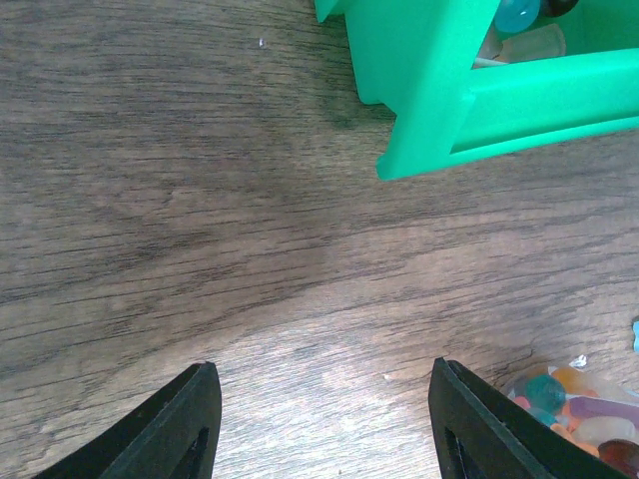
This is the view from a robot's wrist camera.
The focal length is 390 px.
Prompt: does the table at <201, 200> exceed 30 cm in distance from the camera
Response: No.

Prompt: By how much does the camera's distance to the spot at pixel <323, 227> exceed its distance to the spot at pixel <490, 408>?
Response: 6.0 cm.

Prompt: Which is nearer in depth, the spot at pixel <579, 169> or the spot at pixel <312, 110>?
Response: The spot at pixel <312, 110>.

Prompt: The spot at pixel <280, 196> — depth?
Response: 12.1 cm.

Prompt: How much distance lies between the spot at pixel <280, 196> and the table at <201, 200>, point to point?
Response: 2.3 cm.

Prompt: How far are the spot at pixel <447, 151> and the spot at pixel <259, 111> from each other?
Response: 5.7 cm.

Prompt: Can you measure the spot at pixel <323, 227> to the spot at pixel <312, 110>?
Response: 3.7 cm.

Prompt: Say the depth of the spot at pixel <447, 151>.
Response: 9.7 cm.

